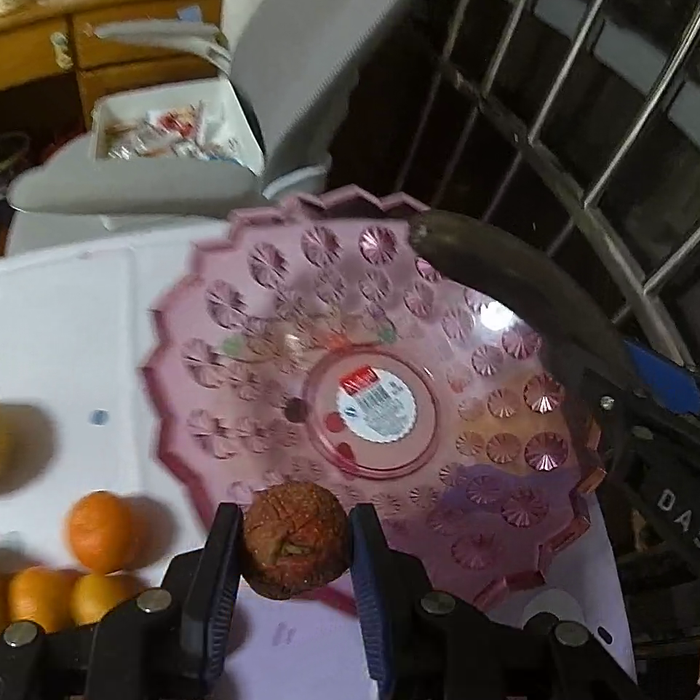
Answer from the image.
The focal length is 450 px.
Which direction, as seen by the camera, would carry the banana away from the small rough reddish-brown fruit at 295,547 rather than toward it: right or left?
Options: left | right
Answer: right
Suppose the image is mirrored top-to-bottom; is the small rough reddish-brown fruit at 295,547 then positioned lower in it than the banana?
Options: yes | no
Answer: no
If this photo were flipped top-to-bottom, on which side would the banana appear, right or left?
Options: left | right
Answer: right
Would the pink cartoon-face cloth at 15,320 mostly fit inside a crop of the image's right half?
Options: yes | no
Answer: no
